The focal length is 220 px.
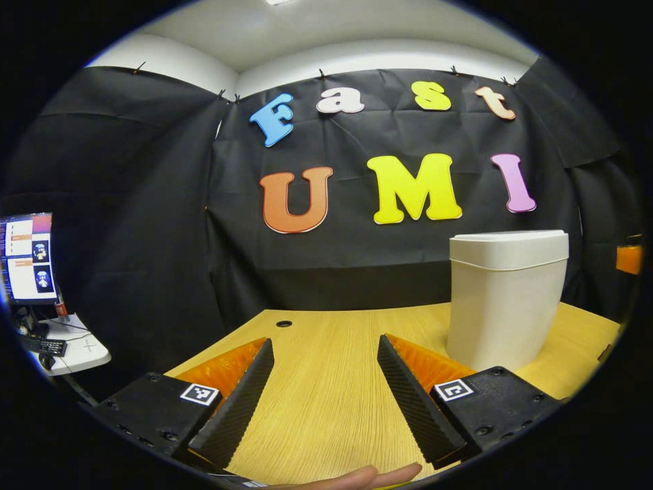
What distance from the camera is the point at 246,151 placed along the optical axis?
855 millimetres

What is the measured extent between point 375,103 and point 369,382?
1096 mm

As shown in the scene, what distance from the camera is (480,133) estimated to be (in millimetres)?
654

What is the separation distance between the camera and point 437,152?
69.5 cm

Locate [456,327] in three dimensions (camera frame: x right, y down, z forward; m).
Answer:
(0.237, 0.168, 0.317)

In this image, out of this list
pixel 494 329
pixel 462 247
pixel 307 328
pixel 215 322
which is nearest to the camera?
pixel 494 329

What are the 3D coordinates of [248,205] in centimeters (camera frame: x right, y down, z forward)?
(-31.3, -18.1, 82.4)

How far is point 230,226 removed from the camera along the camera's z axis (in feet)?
2.655

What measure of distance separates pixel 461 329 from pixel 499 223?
2.009 ft

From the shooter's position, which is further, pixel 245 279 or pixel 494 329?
pixel 245 279

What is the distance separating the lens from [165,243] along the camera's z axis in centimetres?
63.6

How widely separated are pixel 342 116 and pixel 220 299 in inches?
40.53

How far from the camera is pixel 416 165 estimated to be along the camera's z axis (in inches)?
27.81

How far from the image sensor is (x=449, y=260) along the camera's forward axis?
64.1cm

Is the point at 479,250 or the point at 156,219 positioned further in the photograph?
the point at 156,219

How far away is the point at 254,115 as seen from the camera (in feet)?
2.810

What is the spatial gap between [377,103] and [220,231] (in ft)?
3.082
